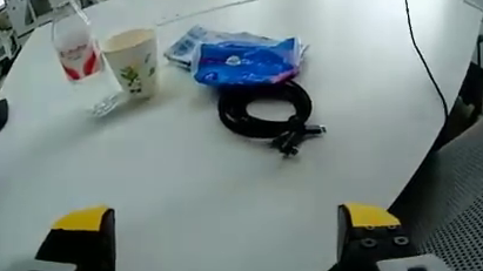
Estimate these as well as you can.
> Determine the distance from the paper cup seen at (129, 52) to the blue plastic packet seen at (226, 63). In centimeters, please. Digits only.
12.3
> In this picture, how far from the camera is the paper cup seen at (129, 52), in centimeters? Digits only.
27.6
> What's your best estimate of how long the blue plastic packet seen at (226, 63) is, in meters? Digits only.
0.137
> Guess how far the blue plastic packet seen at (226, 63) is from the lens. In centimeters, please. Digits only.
32.0
